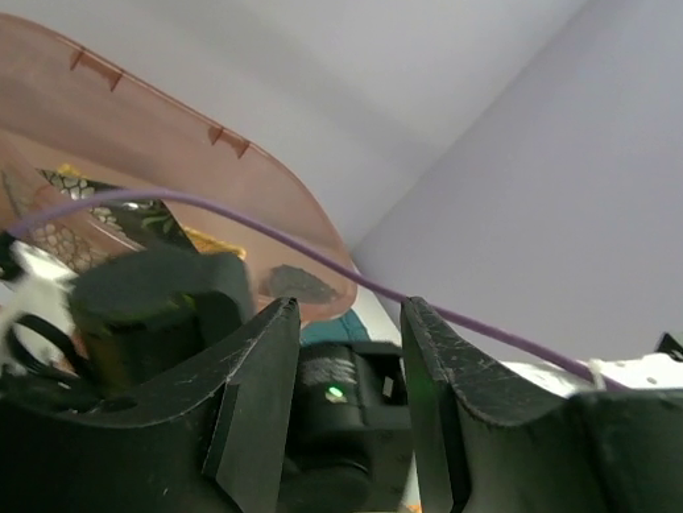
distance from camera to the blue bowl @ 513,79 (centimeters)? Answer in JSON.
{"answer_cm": null}
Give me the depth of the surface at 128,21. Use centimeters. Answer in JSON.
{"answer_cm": 60.4}
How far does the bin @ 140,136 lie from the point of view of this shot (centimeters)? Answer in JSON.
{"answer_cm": 62.1}
